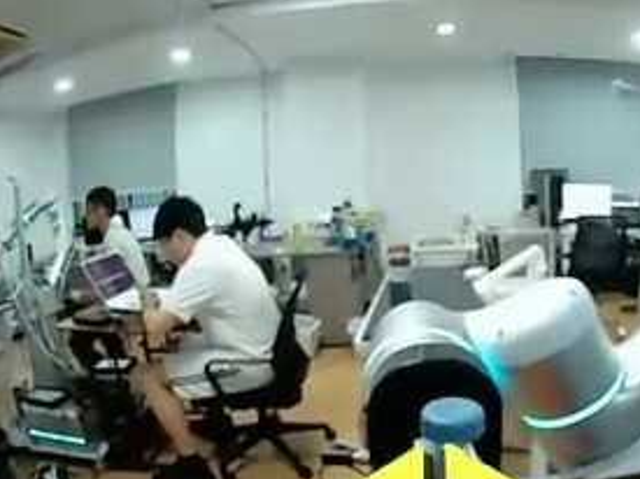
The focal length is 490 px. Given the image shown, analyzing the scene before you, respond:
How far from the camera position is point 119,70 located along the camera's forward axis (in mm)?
4431

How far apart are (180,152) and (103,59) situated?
5.248 feet

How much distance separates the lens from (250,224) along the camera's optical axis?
14.577 ft

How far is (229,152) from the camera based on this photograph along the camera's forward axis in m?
5.25

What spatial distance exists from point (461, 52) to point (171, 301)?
3.95m

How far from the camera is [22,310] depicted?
224.6 cm

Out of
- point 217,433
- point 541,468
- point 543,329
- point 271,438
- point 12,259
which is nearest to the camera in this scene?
point 543,329

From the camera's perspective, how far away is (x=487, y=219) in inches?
191.55

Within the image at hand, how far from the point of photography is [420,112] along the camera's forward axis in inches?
190.79

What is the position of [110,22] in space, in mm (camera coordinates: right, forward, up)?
(-1704, 3341, 1660)

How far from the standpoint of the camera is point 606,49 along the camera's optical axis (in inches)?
159.69

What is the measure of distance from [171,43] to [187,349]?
9.293 feet

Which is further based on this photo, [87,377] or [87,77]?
[87,77]

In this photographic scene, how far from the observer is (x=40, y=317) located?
2.35m

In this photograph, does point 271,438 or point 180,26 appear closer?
point 271,438

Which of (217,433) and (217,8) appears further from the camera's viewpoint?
(217,8)

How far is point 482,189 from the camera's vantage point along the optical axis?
15.880 ft

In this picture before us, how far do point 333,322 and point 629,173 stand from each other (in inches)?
141.03

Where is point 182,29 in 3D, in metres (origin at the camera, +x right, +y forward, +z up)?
(-1.133, 3.515, 1.616)

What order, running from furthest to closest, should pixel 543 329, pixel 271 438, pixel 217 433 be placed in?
pixel 217 433
pixel 271 438
pixel 543 329

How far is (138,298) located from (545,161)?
13.751 feet

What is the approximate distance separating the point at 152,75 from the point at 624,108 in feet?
16.58

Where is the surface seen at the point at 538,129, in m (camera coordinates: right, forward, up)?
(2.229, 4.697, 1.186)
